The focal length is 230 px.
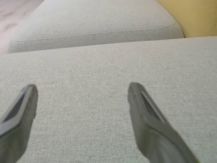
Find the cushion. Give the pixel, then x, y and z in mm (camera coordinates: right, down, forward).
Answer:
(82, 98), at (-35, 22, 298)

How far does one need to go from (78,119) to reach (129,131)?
0.060 metres

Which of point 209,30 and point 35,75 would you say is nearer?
point 35,75

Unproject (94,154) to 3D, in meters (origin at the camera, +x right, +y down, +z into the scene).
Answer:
(-0.014, 0.072, 0.226)

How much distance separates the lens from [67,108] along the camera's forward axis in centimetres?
28.2

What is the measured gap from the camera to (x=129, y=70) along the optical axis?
0.357 m

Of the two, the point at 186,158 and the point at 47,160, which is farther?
the point at 47,160

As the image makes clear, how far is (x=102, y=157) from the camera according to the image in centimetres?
22.3

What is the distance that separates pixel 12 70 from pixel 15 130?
33.6 centimetres

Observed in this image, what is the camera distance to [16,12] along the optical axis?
2.487 metres

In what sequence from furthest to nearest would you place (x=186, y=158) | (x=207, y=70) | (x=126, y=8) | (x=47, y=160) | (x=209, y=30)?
(x=126, y=8)
(x=209, y=30)
(x=207, y=70)
(x=47, y=160)
(x=186, y=158)

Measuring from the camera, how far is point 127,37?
2.252ft

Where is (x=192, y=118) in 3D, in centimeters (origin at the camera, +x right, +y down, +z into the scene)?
(9.1, 4.0, 26.2)

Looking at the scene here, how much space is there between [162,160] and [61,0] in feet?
3.358

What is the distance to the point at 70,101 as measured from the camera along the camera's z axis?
0.293m

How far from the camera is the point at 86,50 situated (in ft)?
1.517

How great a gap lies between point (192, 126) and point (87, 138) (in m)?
0.112

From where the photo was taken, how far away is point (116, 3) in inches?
33.19
